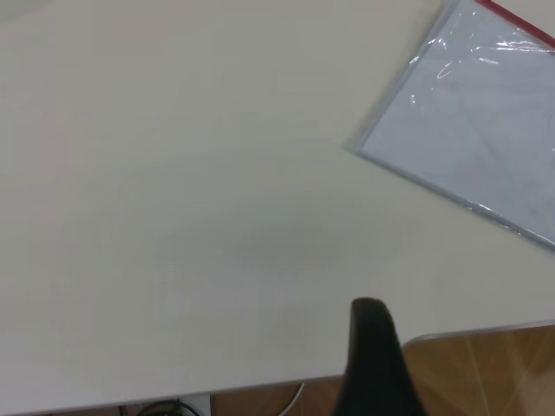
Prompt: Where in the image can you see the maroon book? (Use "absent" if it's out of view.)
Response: absent

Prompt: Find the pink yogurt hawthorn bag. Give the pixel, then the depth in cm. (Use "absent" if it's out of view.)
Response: absent

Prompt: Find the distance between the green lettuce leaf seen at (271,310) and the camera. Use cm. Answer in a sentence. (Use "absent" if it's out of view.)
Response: absent

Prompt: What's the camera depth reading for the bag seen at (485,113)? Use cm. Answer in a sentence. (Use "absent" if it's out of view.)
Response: Along the camera's viewing axis, the bag seen at (485,113) is 54.6 cm out.

